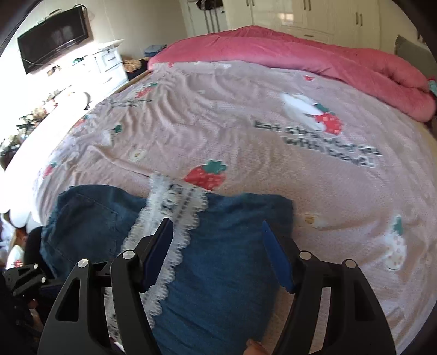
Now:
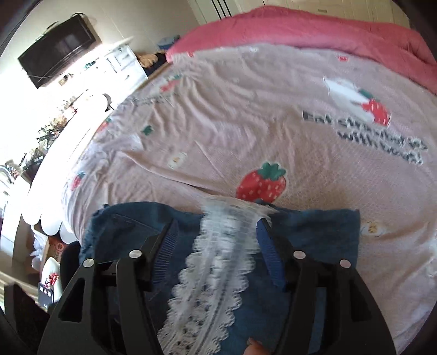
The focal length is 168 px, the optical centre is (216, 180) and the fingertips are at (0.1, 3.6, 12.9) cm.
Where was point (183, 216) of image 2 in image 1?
[134, 199]
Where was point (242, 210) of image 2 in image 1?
[183, 189]
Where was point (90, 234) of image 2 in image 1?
[54, 213]
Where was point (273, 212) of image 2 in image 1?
[210, 192]
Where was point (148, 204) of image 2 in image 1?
[108, 187]
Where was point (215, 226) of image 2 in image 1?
[156, 200]
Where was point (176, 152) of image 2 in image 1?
[138, 149]
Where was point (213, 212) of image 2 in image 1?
[157, 186]
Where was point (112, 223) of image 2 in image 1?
[74, 201]
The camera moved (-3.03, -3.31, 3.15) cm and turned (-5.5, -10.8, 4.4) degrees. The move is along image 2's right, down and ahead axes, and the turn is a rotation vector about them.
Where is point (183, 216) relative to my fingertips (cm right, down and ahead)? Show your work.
Same point in image 1: (134, 199)
Lens distortion: small
Without the rotation = (134, 199) rotated by (5.5, 10.8, -4.4) degrees = (172, 187)
Shift in y = 187 - 216 = -29 px
Pixels from centre = 187 - 180 = 7 px
Depth = (focal length * move down - pixels from centre * move ahead) / shift = (168 * (-3.31) - 7 * 3.15) / (-29) = (-556.08 - 22.05) / (-29) = -578.13 / (-29) = 19.9 cm
Right of the camera ~ -4.0 cm
Down from the camera ~ 4.4 cm
Offset = (right, down, depth) - fingertips = (-4.0, 4.4, 19.9) - (0.1, 3.6, 12.9) = (-4.1, 0.8, 7.0) cm
Between the fingers? no
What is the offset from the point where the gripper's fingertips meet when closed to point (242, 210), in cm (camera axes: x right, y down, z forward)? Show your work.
Same point in image 1: (183, 189)
Lens distortion: small
Without the rotation = (183, 189) rotated by (5.5, 10.8, -4.4) degrees = (215, 174)
Shift in y = 174 - 210 = -36 px
Pixels from centre = 174 - 180 = -6 px
Depth = (focal length * move down - pixels from centre * move ahead) / shift = (168 * (-3.31) - (-6) * 3.15) / (-36) = (-556.08 - (-18.9)) / (-36) = -537.18 / (-36) = 14.9 cm
Right of the camera ~ 2.4 cm
Down from the camera ~ 2.8 cm
Offset = (right, down, depth) - fingertips = (2.4, 2.8, 14.9) - (0.1, 3.6, 12.9) = (2.3, -0.8, 2.0) cm
Between the fingers? no
